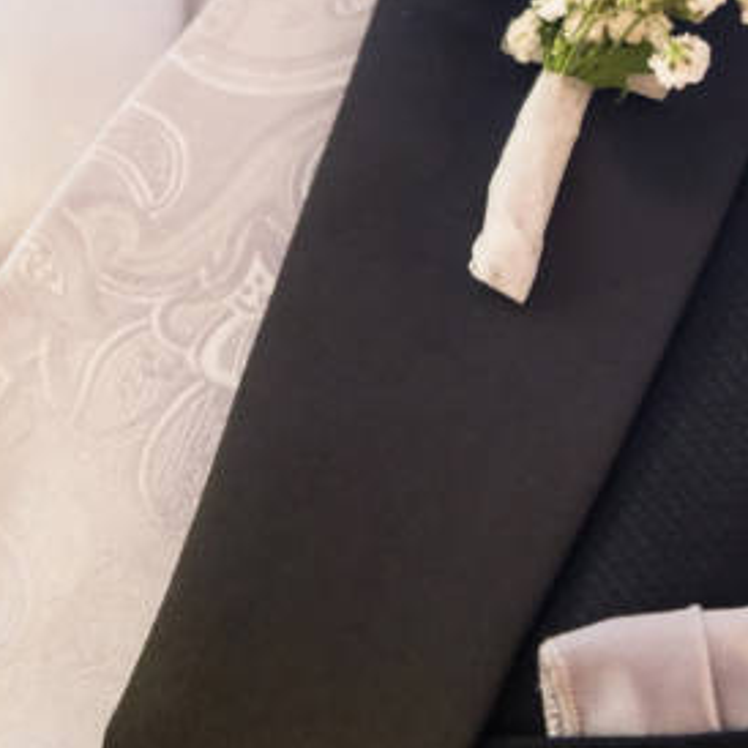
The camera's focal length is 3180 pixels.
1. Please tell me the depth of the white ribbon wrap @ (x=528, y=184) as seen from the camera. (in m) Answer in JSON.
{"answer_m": 0.462}
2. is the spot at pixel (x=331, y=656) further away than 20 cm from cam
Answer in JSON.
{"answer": true}
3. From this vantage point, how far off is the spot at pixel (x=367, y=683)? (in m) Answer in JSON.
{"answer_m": 0.455}
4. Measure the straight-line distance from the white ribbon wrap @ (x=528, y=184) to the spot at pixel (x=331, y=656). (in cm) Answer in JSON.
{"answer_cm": 7.4}
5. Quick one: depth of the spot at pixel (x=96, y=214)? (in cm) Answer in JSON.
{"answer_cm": 49.8}
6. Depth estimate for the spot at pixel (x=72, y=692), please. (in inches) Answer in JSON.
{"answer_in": 19.0}
